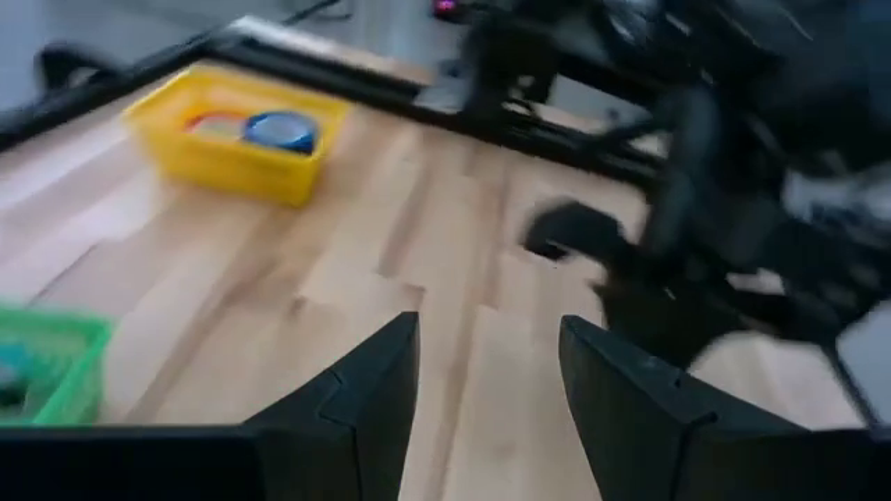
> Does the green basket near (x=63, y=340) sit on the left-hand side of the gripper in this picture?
Yes.
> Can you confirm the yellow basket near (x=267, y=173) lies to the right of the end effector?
No.
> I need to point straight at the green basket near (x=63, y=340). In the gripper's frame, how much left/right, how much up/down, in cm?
Left: 22.9 centimetres, then down: 7.5 centimetres.
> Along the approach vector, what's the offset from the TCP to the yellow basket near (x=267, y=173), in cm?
38.7 centimetres.
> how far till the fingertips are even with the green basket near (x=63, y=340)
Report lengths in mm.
123 millimetres.
